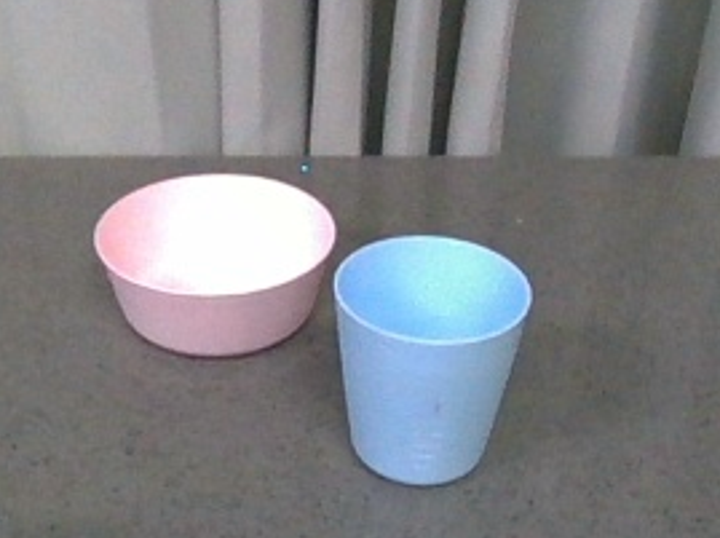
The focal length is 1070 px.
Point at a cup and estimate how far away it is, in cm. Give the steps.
Location: (429, 306)
Endpoints: (433, 236), (433, 483)
Apparent size = 483 − 236 = 247 px
True size ≈ 10.4 cm
Depth = focal length × true size ÷ apparent size = 1070 × 10.4 ÷ 247 = 45.1 cm
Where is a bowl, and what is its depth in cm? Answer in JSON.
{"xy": [215, 258], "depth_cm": 59.1}
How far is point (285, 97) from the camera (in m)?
0.70
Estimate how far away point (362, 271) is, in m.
0.44
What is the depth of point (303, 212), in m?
0.57
